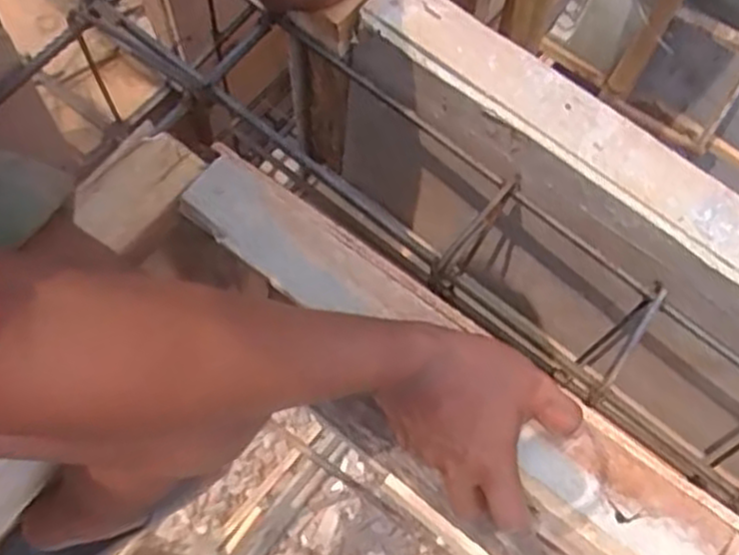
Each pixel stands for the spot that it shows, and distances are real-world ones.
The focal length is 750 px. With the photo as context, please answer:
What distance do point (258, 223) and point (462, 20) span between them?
23.9cm

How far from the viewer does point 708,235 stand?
56.4cm

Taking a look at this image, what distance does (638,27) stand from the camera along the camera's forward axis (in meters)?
2.652

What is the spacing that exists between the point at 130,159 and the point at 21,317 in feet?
0.927

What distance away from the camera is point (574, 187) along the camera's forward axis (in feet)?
1.971

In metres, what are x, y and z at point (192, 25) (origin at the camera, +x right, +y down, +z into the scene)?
(-0.199, -0.284, 0.846)

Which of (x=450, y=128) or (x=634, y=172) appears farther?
(x=450, y=128)

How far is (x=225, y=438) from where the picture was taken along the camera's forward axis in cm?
45.7

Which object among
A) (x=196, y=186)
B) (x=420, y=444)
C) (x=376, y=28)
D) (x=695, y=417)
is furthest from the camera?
(x=695, y=417)

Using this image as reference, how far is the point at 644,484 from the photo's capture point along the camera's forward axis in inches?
19.67

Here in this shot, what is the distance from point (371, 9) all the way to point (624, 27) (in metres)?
2.357

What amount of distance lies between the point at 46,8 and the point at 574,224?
0.659 meters

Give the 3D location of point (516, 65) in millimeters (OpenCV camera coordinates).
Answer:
(117, -168, 596)

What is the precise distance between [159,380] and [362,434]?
18.58 inches

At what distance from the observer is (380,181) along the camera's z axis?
829 millimetres

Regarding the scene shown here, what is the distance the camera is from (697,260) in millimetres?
568

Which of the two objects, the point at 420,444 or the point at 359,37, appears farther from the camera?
the point at 359,37

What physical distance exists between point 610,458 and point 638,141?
247mm

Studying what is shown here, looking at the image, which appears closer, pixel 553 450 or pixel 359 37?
pixel 553 450

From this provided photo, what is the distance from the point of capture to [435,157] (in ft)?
2.302

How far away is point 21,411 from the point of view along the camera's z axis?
28.5 centimetres

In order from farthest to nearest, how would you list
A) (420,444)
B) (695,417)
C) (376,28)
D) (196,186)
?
1. (695,417)
2. (376,28)
3. (196,186)
4. (420,444)

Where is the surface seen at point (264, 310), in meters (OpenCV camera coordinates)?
(-0.055, 0.018, 0.394)
